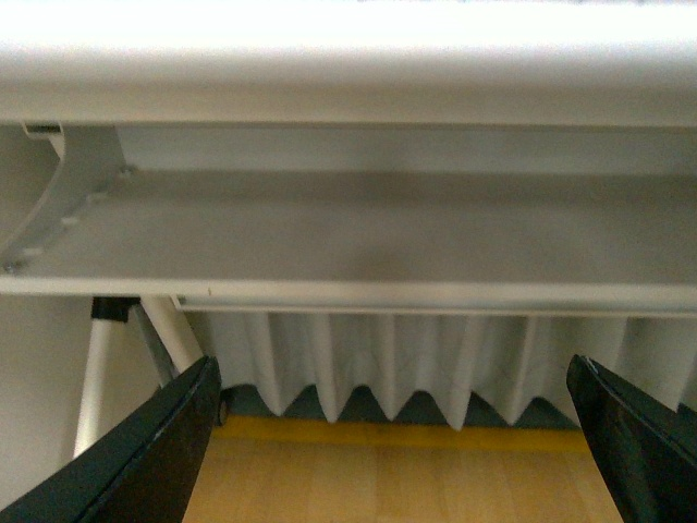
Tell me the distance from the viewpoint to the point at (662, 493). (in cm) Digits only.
7.3
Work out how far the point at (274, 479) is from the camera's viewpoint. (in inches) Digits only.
29.6
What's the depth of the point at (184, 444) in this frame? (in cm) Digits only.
8.3
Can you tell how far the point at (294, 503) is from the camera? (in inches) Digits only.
28.2
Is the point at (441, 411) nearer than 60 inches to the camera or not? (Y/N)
Y
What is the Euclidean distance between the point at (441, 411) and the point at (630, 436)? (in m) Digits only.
0.756
